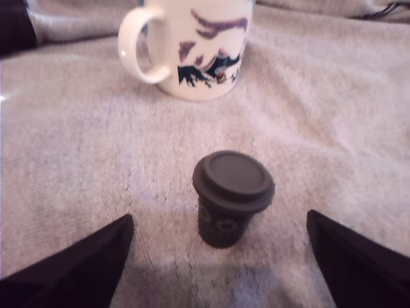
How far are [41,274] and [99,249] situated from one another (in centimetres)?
2.0

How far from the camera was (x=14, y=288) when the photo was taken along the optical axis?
0.066m

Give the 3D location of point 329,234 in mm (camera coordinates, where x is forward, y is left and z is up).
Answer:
(108, -46, -30)

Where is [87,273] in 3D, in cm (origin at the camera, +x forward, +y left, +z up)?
(9.4, 3.9, -3.9)

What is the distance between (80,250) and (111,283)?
0.071 ft

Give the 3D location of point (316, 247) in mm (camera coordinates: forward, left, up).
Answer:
(120, -45, -39)

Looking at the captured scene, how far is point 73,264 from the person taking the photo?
8.8 cm

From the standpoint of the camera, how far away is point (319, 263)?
0.391ft

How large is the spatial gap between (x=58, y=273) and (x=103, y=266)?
22mm

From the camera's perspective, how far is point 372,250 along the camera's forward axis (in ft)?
0.298

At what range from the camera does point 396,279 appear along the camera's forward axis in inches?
3.01

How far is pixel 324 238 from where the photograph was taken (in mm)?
112

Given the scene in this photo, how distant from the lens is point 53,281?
0.079m

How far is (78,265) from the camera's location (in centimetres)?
9.0

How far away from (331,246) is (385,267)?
0.089ft

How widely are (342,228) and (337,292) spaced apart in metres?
0.023

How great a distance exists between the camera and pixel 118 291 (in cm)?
12.1
